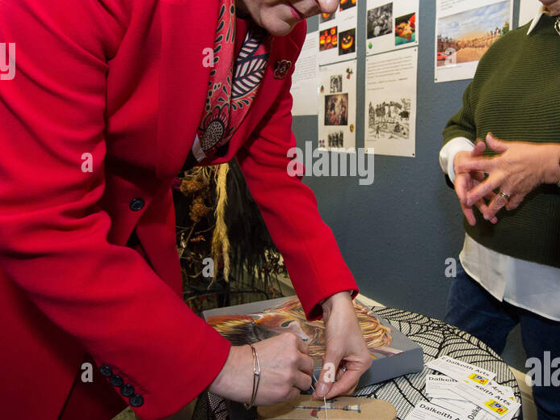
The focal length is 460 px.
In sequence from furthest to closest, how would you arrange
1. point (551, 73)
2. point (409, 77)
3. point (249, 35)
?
1. point (409, 77)
2. point (551, 73)
3. point (249, 35)

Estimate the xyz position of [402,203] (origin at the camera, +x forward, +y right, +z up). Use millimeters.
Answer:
(2028, 564, 28)

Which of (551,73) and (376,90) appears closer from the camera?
(551,73)

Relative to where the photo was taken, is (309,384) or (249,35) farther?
(249,35)

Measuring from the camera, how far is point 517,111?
105cm

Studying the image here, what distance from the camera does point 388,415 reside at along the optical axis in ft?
2.02

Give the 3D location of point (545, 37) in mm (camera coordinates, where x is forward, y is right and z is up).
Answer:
(1033, 646, 418)

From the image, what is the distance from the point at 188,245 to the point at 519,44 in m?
1.58

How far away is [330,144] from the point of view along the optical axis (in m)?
2.49

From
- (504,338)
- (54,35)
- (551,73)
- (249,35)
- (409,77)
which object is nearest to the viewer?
(54,35)

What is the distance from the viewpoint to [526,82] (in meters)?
1.05

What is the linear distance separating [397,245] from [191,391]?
171 cm

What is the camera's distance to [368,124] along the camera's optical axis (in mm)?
2158

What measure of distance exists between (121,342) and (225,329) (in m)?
0.36

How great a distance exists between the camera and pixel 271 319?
0.90 metres

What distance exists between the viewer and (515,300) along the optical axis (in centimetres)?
106

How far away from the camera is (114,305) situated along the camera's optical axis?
1.67 feet

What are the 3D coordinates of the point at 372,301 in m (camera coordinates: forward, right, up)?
(2.34, 0.49, -0.47)

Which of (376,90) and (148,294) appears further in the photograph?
(376,90)

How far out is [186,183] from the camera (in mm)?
2100

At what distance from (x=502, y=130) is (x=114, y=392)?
1.00 meters

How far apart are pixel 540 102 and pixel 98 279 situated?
38.9 inches

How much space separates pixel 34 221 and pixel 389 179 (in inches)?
70.5
